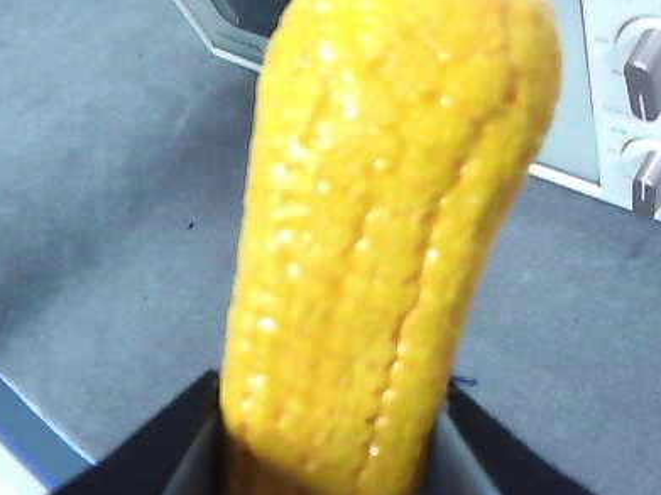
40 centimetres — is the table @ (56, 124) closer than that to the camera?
no
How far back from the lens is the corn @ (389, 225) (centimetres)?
approx. 9.2 centimetres
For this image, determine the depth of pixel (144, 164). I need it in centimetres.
approx. 57.1 centimetres
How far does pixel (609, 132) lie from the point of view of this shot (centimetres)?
approx. 34.4 centimetres
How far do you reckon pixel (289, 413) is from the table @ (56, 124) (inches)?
approx. 23.1 inches
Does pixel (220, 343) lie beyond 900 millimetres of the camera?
no
